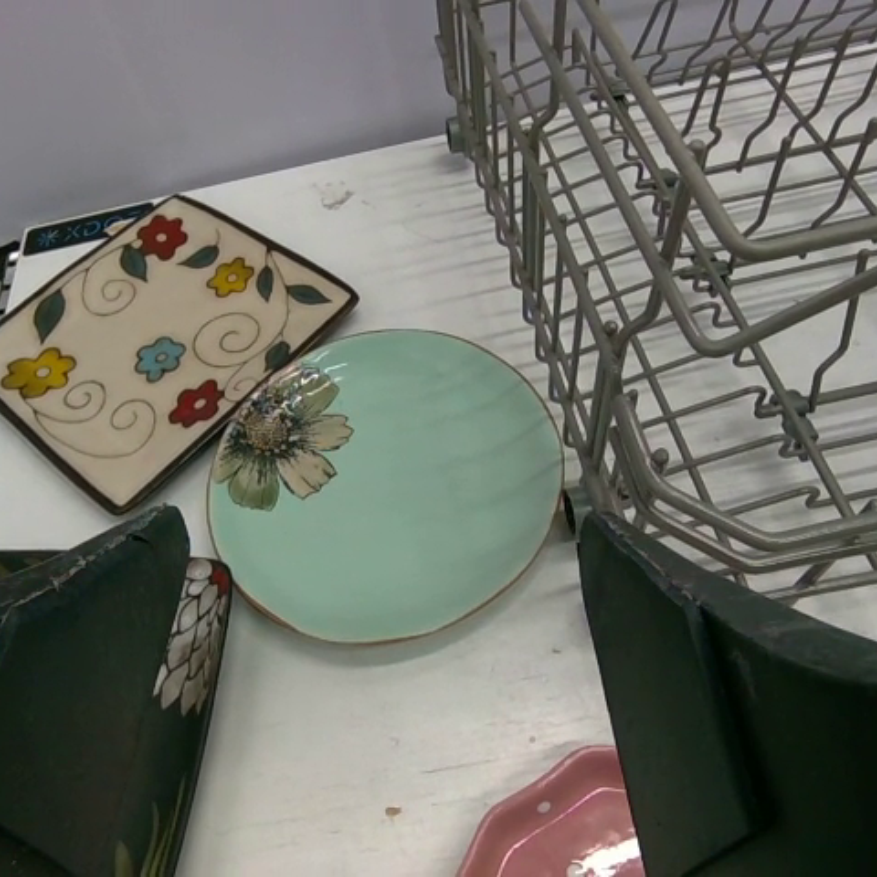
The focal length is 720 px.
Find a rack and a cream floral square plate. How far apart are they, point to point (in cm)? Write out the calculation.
Rack: pixel (744, 205), depth ~ 48.2 cm
Cream floral square plate: pixel (132, 355), depth ~ 49.3 cm
Difference across the image ~ 43.0 cm
Depth difference = 49.3 - 48.2 = 1.1 cm
Straight-line distance = sqrt(difference across the image**2 + depth difference**2) = sqrt(43.0**2 + 1.1**2) = 43.0 cm
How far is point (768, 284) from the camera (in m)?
0.445
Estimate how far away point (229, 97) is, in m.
0.544
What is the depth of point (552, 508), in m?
0.373
